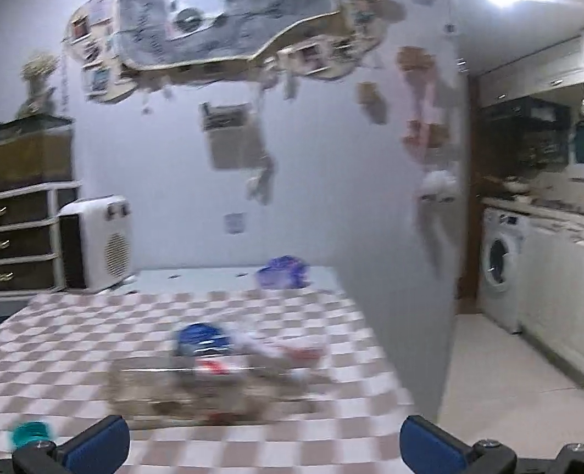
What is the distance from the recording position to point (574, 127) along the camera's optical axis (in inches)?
95.75

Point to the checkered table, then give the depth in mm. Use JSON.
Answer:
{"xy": [57, 351], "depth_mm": 582}

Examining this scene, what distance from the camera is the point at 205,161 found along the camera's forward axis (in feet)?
3.75

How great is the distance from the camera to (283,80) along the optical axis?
1112 mm

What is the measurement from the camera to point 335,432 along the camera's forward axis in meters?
0.39

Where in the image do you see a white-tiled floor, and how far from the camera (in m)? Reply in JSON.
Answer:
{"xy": [513, 390], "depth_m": 1.815}

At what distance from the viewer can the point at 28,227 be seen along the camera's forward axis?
92.7 centimetres

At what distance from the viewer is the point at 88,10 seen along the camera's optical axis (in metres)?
1.05

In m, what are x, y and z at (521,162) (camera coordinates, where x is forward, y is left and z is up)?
(3.141, -1.966, 0.737)

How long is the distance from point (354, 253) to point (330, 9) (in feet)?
2.42

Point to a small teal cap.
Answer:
(28, 432)

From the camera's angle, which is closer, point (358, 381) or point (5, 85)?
point (358, 381)

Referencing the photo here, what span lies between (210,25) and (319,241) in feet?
2.34

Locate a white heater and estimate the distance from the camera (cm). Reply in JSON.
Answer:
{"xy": [95, 251], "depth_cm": 88.0}

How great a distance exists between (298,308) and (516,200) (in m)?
2.54

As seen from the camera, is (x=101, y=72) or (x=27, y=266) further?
(x=101, y=72)

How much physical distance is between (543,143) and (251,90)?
271.4cm

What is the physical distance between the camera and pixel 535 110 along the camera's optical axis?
2.49m

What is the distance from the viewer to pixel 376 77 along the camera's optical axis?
1.11 meters

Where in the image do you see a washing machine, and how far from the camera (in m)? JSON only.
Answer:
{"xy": [505, 269], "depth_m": 2.695}

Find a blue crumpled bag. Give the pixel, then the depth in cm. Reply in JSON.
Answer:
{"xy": [282, 272], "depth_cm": 90.6}

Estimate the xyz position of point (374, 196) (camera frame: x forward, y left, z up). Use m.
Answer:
(1.160, -0.235, 0.120)

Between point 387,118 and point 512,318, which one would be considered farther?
point 512,318
